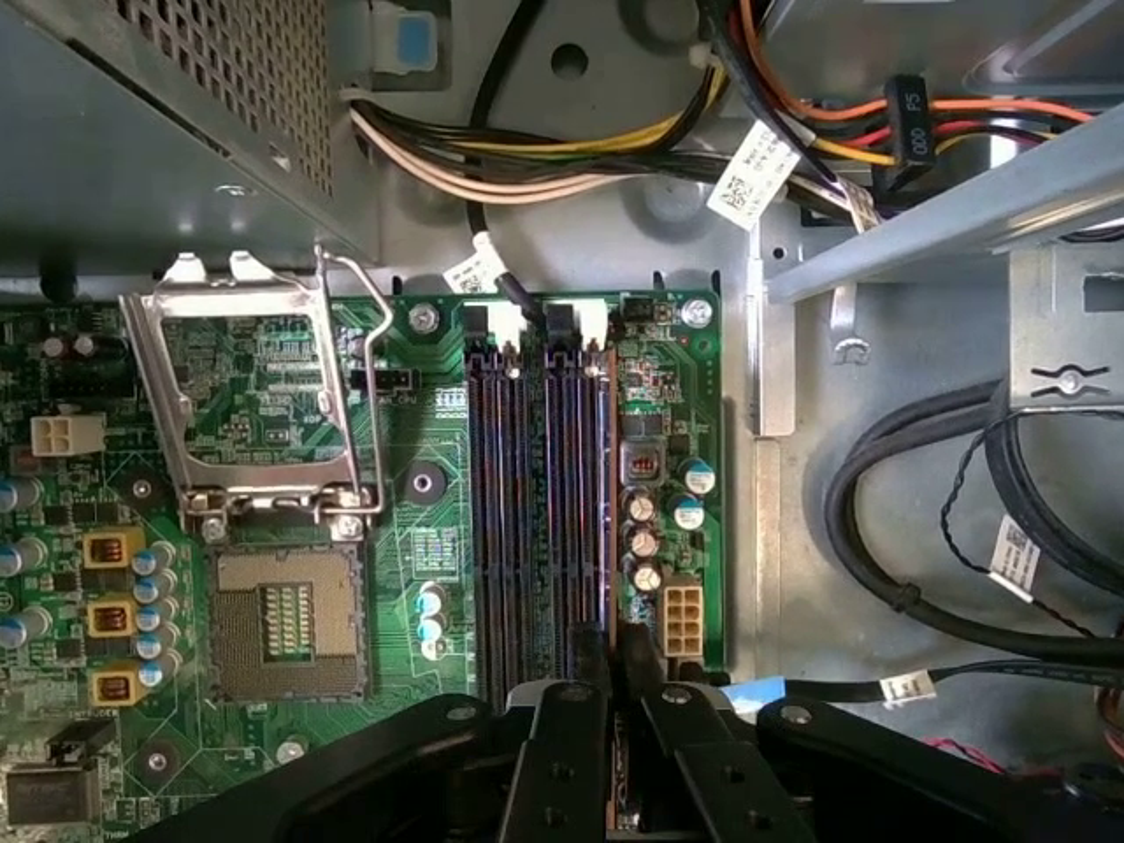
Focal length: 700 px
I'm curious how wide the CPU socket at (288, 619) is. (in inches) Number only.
1.6

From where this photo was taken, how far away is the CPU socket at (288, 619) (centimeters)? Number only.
18.5

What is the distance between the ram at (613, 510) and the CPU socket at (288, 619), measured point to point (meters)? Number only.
0.092

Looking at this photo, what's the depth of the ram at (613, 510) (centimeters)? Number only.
17.7

